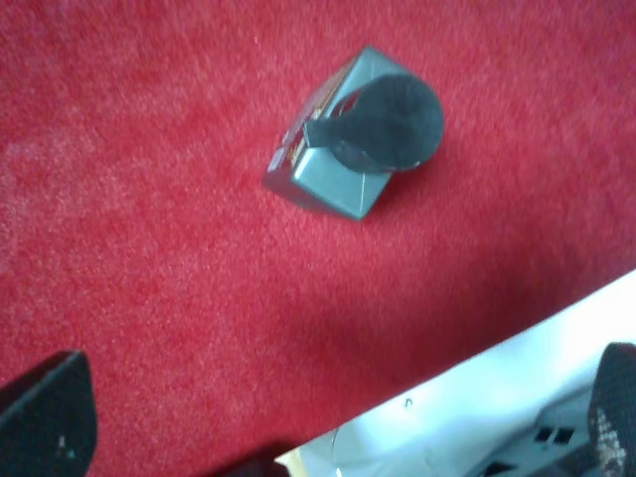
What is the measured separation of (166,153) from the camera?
12.10 inches

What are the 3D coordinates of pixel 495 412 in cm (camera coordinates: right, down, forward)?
(13.8, 13.7, 48.6)

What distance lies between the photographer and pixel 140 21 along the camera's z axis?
30.1 cm

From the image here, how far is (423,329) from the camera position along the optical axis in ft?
1.133

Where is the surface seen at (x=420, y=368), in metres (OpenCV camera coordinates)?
(0.056, 0.072, 0.346)

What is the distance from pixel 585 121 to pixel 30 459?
1.150 ft

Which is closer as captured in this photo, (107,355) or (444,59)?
(107,355)

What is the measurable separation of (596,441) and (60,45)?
283 mm

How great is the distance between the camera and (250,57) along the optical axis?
314 mm

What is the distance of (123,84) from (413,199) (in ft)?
0.536

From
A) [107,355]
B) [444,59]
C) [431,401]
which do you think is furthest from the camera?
[431,401]

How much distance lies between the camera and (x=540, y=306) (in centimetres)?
36.3

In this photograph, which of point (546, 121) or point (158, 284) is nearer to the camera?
point (158, 284)

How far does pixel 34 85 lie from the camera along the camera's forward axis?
0.292 m

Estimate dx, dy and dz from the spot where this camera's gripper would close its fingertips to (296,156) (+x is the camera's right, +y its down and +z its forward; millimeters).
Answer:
(-14, -63, 104)

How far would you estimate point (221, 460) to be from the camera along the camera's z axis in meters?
0.326

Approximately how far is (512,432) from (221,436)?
10.69 inches

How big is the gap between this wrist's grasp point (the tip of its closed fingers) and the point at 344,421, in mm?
226

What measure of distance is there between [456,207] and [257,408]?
15.8 centimetres

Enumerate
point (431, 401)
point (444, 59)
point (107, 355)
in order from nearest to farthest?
point (107, 355) < point (444, 59) < point (431, 401)

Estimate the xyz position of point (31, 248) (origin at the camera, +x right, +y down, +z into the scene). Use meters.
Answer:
(-0.142, 0.003, 0.297)

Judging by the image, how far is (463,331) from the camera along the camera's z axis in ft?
1.152

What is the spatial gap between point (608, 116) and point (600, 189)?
43 millimetres

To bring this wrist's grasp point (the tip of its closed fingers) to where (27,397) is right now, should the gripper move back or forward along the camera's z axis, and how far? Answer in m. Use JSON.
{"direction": "back", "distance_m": 0.023}

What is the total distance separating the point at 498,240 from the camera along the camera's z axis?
1.155ft

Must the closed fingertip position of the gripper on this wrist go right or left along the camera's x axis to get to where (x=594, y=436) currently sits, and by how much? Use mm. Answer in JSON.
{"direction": "right", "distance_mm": 52}

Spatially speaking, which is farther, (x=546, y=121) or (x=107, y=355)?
(x=546, y=121)
